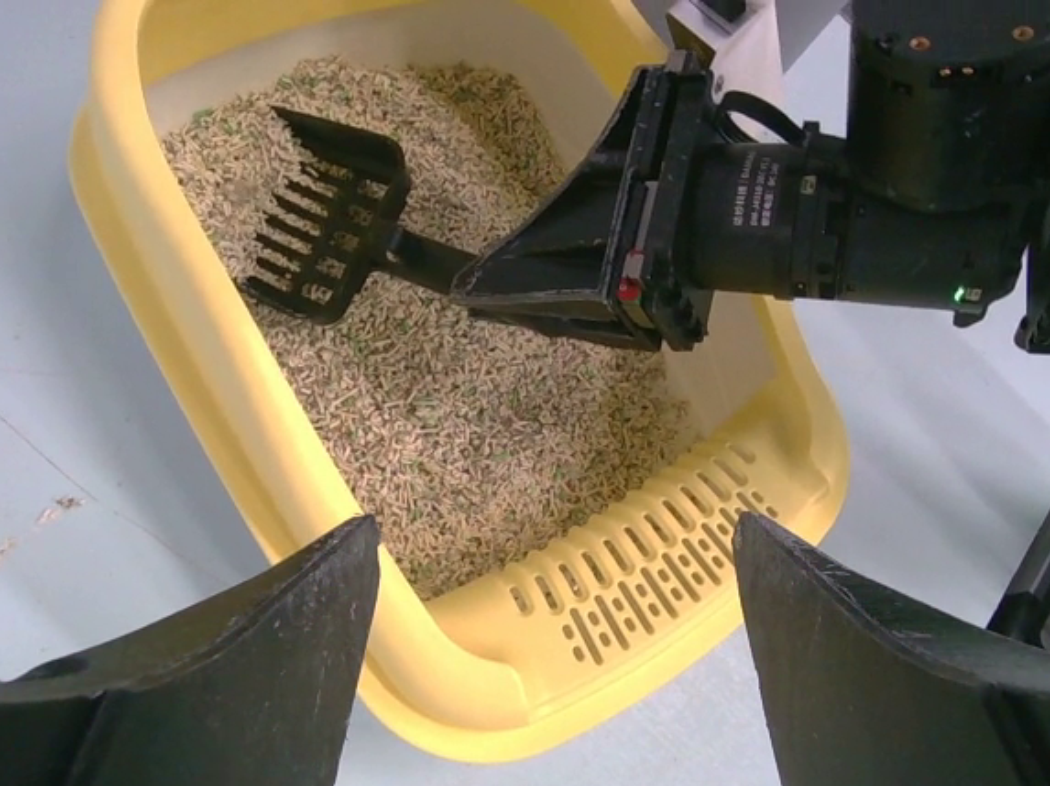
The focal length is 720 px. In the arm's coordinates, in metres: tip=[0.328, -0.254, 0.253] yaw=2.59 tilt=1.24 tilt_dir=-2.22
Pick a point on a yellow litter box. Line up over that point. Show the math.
Yellow litter box: at (490, 673)
Where the gripper would land: (456, 611)
Offset right in the image ≈ 0.012 m
Offset up in the image ≈ -0.024 m
Image right, in the arm's axes = (cos(yaw), sin(yaw)) = (cos(2.59), sin(2.59)) = (-0.852, 0.524)
Image up, in the arm's axes = (-sin(yaw), cos(yaw)) = (-0.524, -0.852)
Move = offset right * image right + offset up * image up = 0.012 * (-0.852, 0.524) + (-0.024) * (-0.524, -0.852) = (0.002, 0.027) m
Target = tip + move = (0.328, -0.254) + (0.002, 0.027) = (0.330, -0.227) m
Distance to move = sqrt(0.002^2 + 0.027^2) = 0.027 m
Lined up to begin with (within 0.02 m)? 0.027 >= 0.02, so no
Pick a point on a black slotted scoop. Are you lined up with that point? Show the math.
Black slotted scoop: at (330, 233)
Where the gripper would land: (456, 611)
Offset right in the image ≈ -0.067 m
Offset up in the image ≈ 0.190 m
Image right, in the arm's axes = (cos(yaw), sin(yaw)) = (cos(2.59), sin(2.59)) = (-0.852, 0.524)
Image up, in the arm's axes = (-sin(yaw), cos(yaw)) = (-0.524, -0.852)
Move = offset right * image right + offset up * image up = -0.067 * (-0.852, 0.524) + 0.190 * (-0.524, -0.852) = (-0.042, -0.197) m
Target = tip + move = (0.328, -0.254) + (-0.042, -0.197) = (0.286, -0.451) m
Distance to move = sqrt((-0.042)^2 + (-0.197)^2) = 0.201 m
Lined up (within 0.02 m)? 0.201 >= 0.02, so no
